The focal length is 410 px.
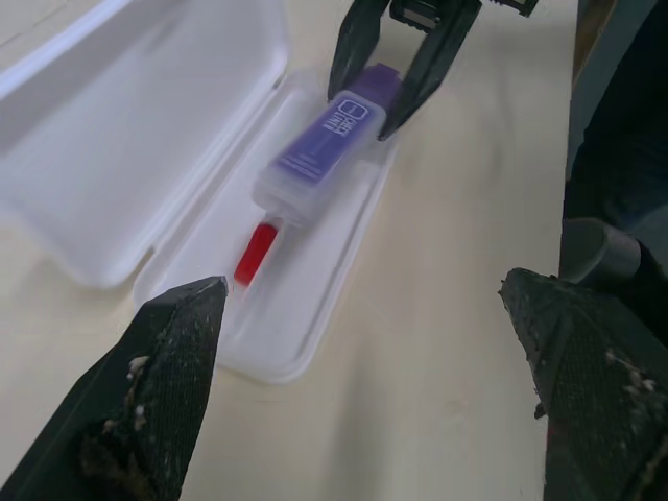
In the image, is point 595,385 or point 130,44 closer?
point 595,385

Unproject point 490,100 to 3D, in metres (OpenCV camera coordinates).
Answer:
(0.117, -0.114, 0.306)

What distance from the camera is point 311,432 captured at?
179 mm

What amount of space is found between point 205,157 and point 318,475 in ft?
0.582

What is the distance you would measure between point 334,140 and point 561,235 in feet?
0.532

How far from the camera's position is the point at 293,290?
0.209 m

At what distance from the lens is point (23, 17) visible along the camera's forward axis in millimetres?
301

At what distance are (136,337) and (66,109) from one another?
0.391ft

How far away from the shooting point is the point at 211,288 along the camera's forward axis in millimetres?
93

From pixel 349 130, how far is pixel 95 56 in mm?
112

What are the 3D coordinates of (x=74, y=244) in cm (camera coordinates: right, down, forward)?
(-10.7, -0.3, 16.8)

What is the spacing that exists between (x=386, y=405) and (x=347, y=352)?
0.030 metres

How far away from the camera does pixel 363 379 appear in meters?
0.194

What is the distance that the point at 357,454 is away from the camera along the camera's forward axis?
0.583 feet

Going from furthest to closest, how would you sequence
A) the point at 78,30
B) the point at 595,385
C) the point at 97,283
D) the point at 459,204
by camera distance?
the point at 459,204
the point at 97,283
the point at 78,30
the point at 595,385

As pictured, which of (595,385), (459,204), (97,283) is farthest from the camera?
(459,204)

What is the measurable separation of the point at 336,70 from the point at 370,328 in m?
0.144

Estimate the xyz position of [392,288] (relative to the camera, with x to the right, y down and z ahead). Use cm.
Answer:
(3.1, 1.9, 21.9)

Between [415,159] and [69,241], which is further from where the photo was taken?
[415,159]

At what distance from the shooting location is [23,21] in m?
0.299

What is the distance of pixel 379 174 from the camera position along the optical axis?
25.3 centimetres

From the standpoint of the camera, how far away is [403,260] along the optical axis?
0.228m

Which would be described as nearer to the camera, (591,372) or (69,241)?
(591,372)
